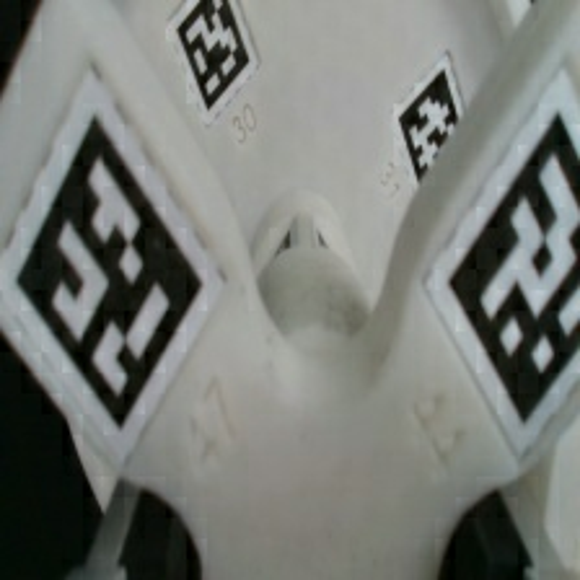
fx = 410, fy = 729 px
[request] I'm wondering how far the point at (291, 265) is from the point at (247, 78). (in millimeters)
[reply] 80 mm.
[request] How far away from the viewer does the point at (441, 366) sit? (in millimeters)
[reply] 57 mm.
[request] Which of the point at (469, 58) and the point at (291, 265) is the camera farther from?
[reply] The point at (469, 58).
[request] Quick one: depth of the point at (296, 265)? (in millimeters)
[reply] 95 mm.
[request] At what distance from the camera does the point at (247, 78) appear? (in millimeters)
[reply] 161 mm.
